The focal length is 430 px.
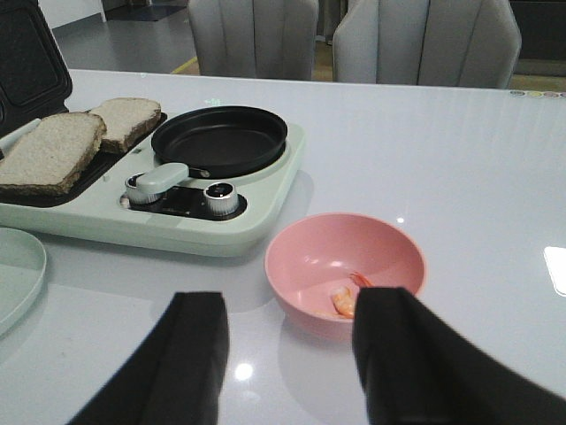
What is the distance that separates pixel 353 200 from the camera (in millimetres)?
540

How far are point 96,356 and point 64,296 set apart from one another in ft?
0.286

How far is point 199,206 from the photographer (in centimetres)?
43.3

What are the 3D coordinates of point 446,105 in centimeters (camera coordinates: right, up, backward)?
(29.2, 17.0, -77.3)

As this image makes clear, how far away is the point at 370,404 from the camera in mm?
95

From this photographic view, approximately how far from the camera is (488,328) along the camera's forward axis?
14.72 inches

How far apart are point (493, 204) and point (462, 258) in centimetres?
11.5

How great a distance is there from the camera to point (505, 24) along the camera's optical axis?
1.079 meters

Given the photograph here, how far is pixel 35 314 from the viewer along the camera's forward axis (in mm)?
403

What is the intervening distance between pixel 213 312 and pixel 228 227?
0.306 metres

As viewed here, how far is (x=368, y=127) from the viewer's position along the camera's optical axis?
71.2 cm

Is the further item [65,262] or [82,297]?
[65,262]

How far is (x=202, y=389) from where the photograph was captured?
7.7cm

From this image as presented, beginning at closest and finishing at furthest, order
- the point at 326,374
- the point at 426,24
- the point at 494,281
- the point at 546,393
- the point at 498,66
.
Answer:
the point at 546,393
the point at 326,374
the point at 494,281
the point at 498,66
the point at 426,24

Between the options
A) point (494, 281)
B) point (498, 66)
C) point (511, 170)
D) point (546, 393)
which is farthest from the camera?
point (498, 66)

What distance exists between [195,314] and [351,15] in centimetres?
124.8

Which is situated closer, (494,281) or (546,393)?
(546,393)

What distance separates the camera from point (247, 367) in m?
0.351

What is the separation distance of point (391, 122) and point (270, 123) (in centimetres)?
25.3

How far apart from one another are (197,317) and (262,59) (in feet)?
5.896

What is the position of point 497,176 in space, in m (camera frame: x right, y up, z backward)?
(0.285, 0.033, -0.576)

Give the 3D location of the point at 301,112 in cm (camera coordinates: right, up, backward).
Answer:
(3.6, 16.0, -77.6)
